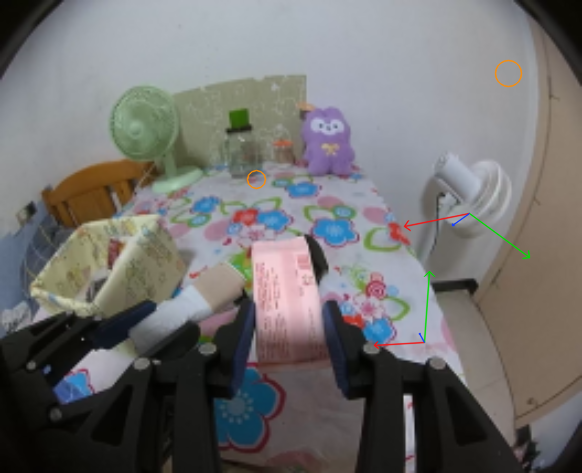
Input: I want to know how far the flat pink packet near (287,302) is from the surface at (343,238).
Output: Around 245 mm, point to point.
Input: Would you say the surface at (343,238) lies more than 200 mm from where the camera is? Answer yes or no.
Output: Yes.
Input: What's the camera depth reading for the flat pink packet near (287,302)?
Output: Around 123 mm.
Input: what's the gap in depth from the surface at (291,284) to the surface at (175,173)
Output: Depth difference is 470 mm.
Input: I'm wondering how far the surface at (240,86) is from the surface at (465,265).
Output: That's roughly 1324 mm.
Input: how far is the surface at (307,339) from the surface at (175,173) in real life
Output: Somewhere around 671 mm.
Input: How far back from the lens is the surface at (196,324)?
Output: Close to 128 mm.
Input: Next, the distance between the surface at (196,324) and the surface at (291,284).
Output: About 66 mm, straight-line.
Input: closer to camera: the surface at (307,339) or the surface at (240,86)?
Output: The surface at (307,339) is closer.
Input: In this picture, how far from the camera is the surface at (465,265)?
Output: Roughly 954 mm from the viewpoint.
